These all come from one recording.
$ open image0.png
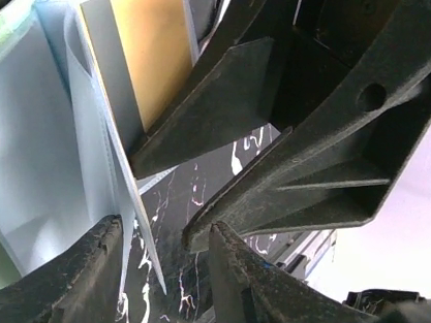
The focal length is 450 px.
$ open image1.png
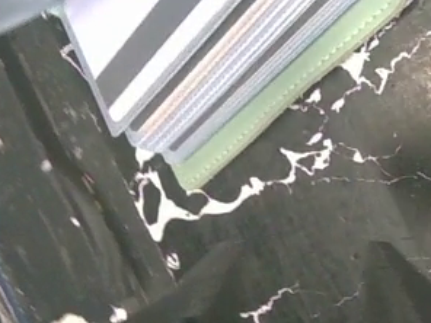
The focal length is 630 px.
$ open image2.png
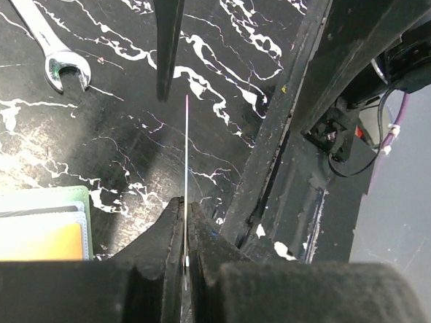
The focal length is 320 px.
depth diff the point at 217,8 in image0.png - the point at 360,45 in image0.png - 3.7 inches.
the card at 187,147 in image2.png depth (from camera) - 11.0 inches.
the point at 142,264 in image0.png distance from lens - 9.4 inches.
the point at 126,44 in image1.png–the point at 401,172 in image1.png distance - 3.9 inches.
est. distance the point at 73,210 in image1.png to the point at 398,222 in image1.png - 5.8 inches.
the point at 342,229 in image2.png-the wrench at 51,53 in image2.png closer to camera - The wrench at 51,53 in image2.png.
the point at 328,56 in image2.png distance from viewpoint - 5.8 inches.
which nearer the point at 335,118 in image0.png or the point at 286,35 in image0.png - The point at 335,118 in image0.png.
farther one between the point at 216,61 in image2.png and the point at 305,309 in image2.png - The point at 216,61 in image2.png.
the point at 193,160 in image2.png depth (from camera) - 11.1 inches.
